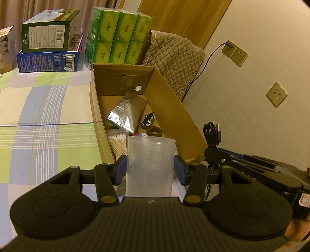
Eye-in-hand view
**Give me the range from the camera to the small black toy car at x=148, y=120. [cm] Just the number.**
44.8

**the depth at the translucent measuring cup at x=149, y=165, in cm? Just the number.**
13.3

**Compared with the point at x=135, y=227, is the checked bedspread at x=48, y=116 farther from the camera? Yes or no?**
yes

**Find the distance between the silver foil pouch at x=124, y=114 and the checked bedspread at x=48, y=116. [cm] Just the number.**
23.4

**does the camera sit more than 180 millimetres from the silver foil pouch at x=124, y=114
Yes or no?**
yes

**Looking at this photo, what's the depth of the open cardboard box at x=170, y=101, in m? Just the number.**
0.416

